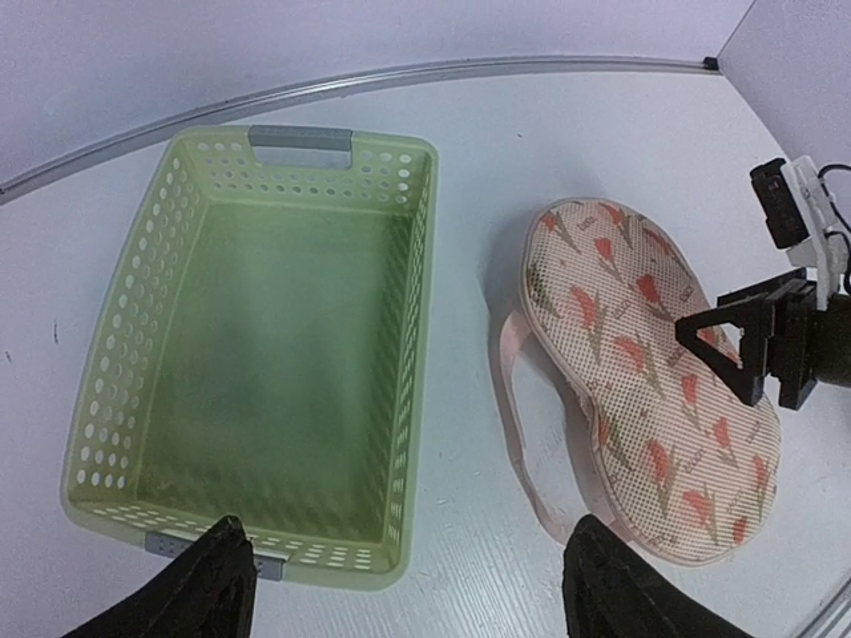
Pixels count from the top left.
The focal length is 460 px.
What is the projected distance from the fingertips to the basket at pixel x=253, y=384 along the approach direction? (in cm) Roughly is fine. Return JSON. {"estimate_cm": 20}
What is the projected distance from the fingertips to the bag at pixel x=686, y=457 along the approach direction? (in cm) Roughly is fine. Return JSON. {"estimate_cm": 13}
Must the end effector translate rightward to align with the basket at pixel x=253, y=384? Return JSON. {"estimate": false}
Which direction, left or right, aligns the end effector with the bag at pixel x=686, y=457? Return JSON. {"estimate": "right"}
